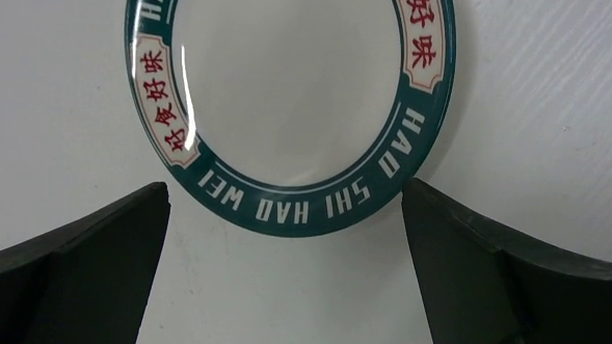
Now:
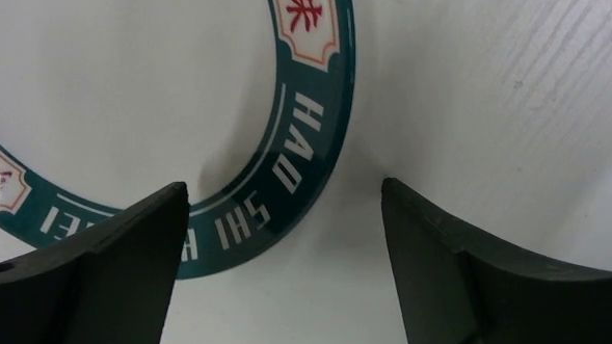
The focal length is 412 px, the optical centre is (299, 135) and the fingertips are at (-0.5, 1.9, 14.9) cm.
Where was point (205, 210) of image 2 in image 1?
[321, 188]
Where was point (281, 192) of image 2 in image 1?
[381, 177]
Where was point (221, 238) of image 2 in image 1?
[328, 209]
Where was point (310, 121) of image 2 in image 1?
[413, 127]
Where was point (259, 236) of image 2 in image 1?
[357, 209]
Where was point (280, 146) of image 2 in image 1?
[387, 145]
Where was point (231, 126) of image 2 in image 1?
[355, 128]
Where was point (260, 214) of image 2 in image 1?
[362, 193]
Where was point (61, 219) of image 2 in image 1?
[214, 180]
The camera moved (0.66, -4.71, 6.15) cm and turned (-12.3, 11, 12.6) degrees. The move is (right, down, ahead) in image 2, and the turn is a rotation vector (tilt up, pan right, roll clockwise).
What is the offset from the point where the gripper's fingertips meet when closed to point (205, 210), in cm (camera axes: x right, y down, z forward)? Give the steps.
In image 1: (321, 188)
Lens distortion: small
Corrected for the turn = (321, 188) rotated by (12.3, -11, -12.6) degrees = (243, 102)
Shift in y = 102 - 210 = -108 px
Pixels from centre = 102 - 135 = -33 px
Depth = (focal length * move down - pixels from centre * move ahead) / shift = (412 * (-4.71) - (-33) * 6.15) / (-108) = (-1940.52 - (-202.95)) / (-108) = -1737.57 / (-108) = 16.1 cm
Right of the camera = (x - centre x) * depth / focal length = (205 - 299) * 16.1 / 412 = -3.7 cm
Down from the camera = (y - centre y) * depth / focal length = (210 - 135) * 16.1 / 412 = 2.9 cm
Offset = (right, down, depth) - fingertips = (-3.7, 2.9, 16.1) - (-0.5, 1.9, 14.9) = (-3.2, 1.0, 1.2) cm
Between the fingers? maybe
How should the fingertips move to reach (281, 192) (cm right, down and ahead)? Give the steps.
In image 1: (381, 177)
Lens distortion: small
Corrected for the turn = (381, 177) rotated by (12.3, -11, -12.6) degrees = (299, 79)
Shift in y = 79 - 192 = -113 px
Pixels from centre = 79 - 135 = -56 px
Depth = (focal length * move down - pixels from centre * move ahead) / shift = (412 * (-4.71) - (-56) * 6.15) / (-113) = (-1940.52 - (-344.4)) / (-113) = -1596.12 / (-113) = 14.1 cm
Right of the camera = (x - centre x) * depth / focal length = (281 - 299) * 14.1 / 412 = -0.6 cm
Down from the camera = (y - centre y) * depth / focal length = (192 - 135) * 14.1 / 412 = 2.0 cm
Offset = (right, down, depth) - fingertips = (-0.6, 2.0, 14.1) - (-0.5, 1.9, 14.9) = (-0.1, 0.1, -0.8) cm
Between the fingers? yes
